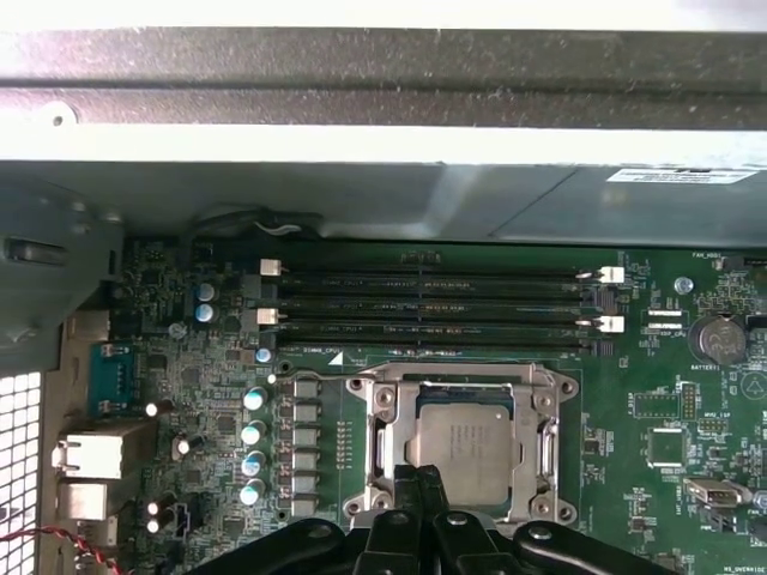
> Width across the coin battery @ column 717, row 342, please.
2.2 cm
